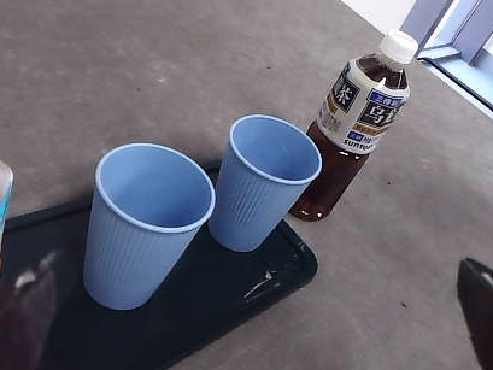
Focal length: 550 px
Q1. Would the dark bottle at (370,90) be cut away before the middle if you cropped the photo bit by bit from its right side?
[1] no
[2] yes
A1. 2

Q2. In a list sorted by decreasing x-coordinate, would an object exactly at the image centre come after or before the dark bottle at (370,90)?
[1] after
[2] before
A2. 1

